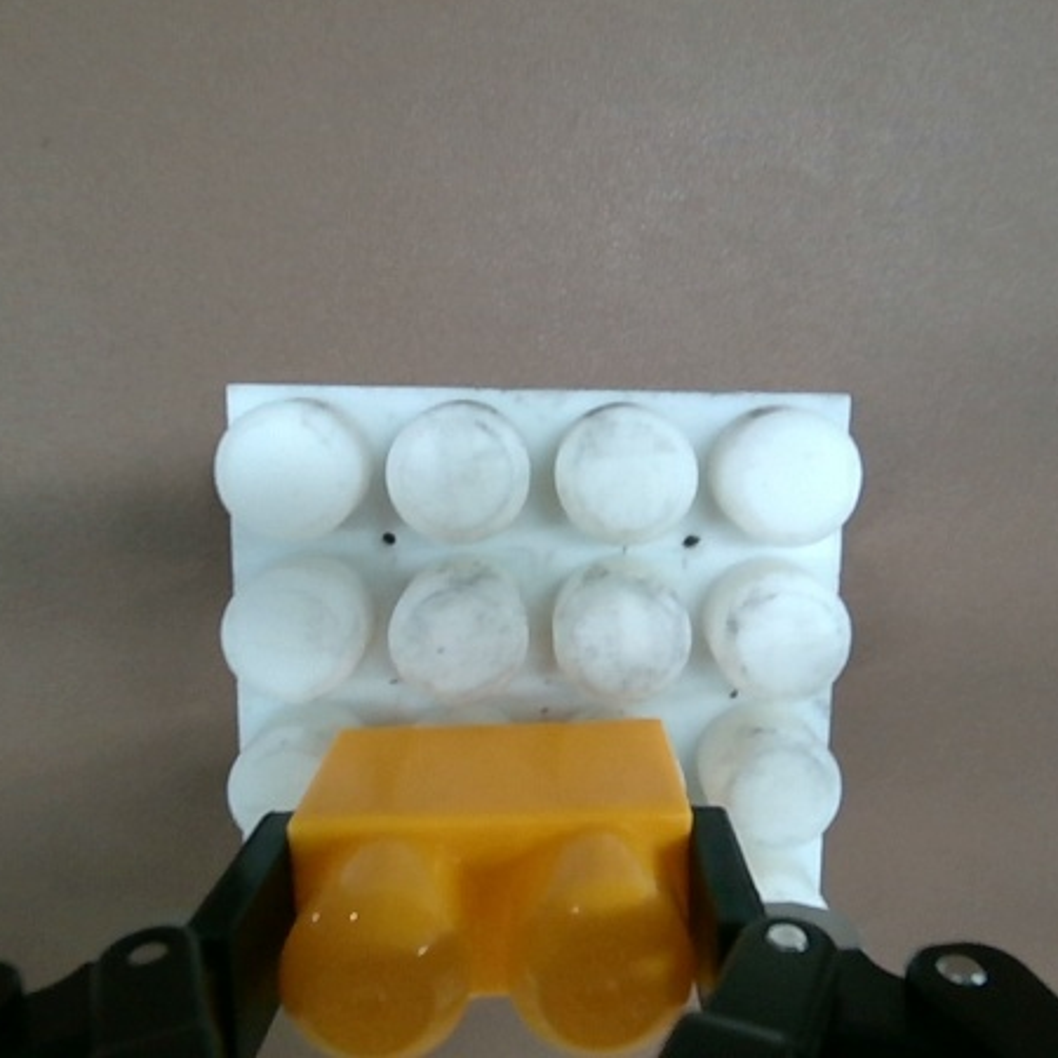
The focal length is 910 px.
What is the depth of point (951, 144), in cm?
18.6
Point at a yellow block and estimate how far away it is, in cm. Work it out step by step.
Position in the image: (497, 873)
Opposite edges: (483, 727), (489, 995)
Apparent size = √((489 − 483)² + (995 − 727)²) = 268 px
Actual size ≈ 4.5 cm
Depth = focal length × actual size / apparent size = 910 × 4.5 / 268 = 15.3 cm
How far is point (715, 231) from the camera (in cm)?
18.7
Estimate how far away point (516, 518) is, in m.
0.19
